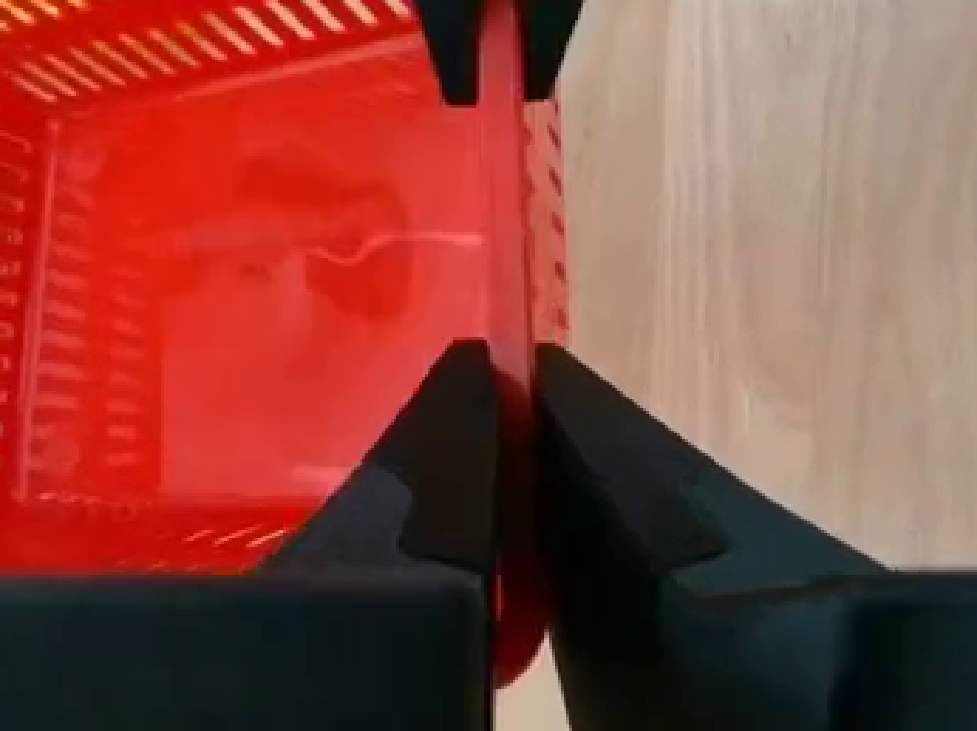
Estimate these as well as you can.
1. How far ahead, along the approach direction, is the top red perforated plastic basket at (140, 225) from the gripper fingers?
3.8 inches in the pointing direction.
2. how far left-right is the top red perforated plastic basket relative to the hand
Just about 2.9 inches left.
